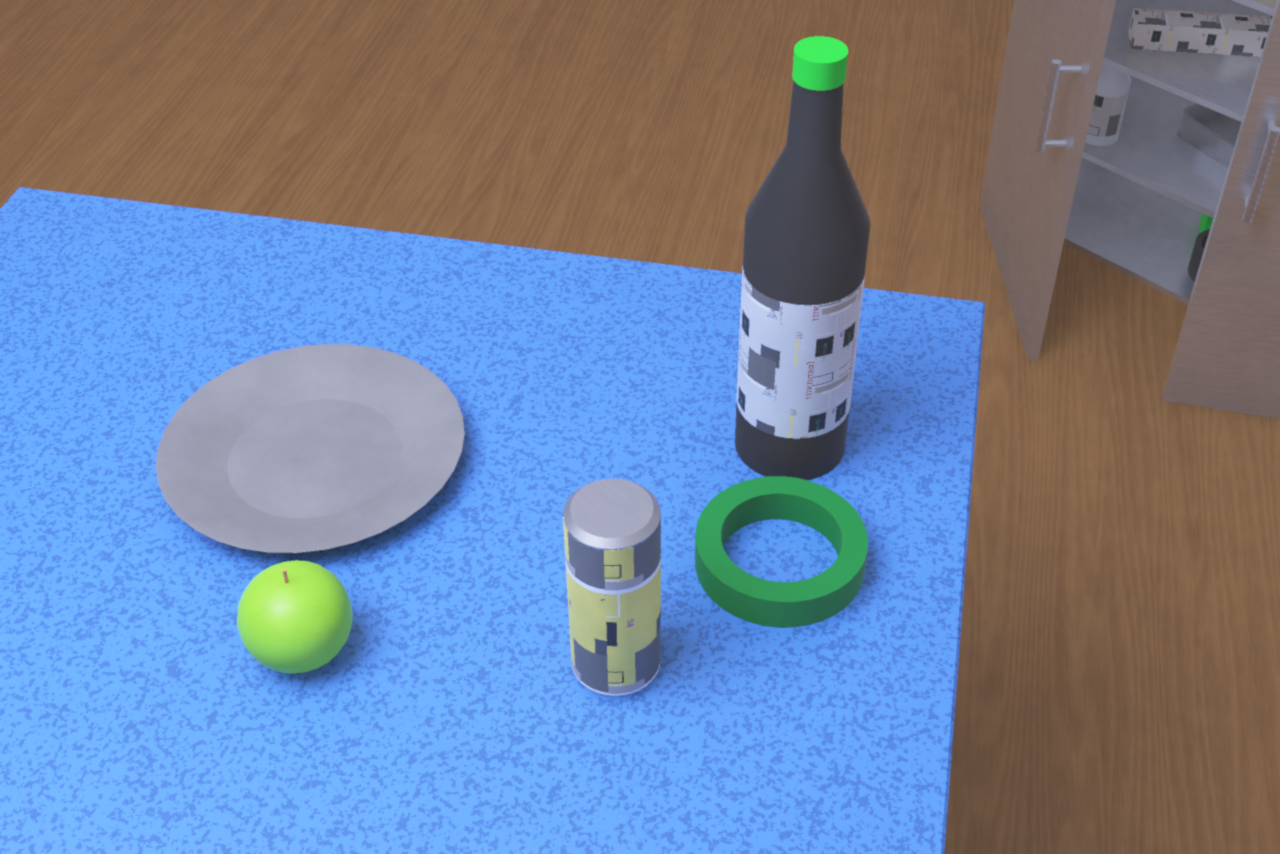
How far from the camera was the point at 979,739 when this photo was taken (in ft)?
5.38

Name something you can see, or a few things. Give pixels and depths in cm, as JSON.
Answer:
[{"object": "can", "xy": [613, 585], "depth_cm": 84.4}, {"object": "plate", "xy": [310, 448], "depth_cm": 106.7}]

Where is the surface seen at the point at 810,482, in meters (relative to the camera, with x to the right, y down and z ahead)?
(0.111, 0.036, 1.011)

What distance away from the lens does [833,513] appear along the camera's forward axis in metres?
0.99

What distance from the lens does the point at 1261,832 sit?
5.102ft

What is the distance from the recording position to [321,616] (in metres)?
0.90

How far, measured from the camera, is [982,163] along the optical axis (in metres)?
2.44

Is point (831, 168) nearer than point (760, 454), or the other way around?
point (831, 168)

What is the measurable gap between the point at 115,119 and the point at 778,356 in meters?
1.90

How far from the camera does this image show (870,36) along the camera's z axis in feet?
9.00

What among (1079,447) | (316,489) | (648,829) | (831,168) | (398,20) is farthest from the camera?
(398,20)

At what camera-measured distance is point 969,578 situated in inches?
71.12

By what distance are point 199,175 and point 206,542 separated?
1555 millimetres

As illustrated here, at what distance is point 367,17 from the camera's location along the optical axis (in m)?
2.81

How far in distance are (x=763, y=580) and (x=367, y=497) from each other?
0.27 meters

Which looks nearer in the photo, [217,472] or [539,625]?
[539,625]

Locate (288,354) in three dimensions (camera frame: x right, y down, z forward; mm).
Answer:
(-252, -52, 1120)

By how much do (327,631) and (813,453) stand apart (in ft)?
1.11
